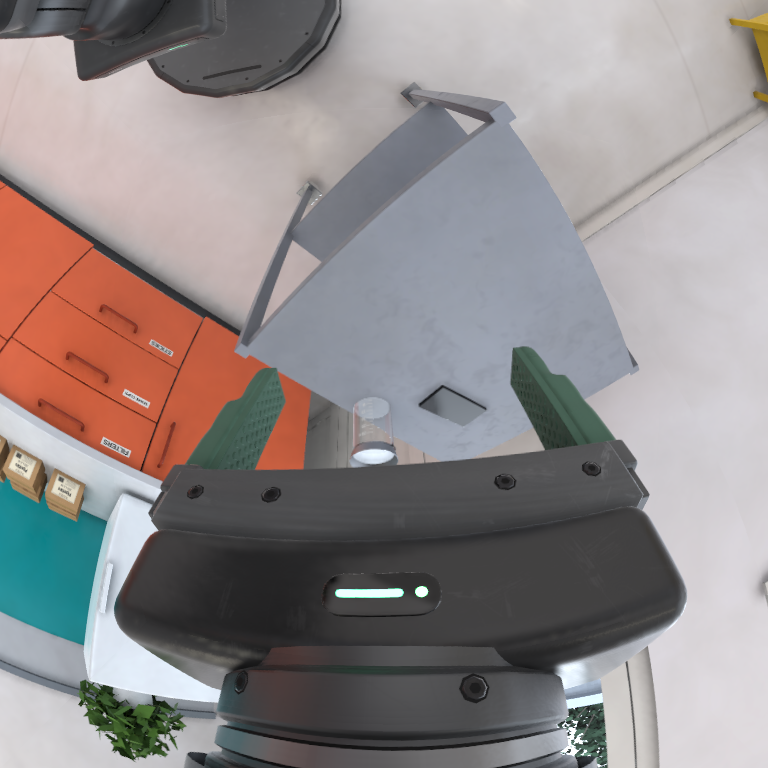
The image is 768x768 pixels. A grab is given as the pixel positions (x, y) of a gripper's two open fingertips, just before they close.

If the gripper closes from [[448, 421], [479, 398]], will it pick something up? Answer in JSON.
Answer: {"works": true}

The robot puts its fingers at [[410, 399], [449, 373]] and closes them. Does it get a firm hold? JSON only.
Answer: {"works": false, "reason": "misses"}

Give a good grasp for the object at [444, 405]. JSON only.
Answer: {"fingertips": [[439, 418], [469, 392]]}

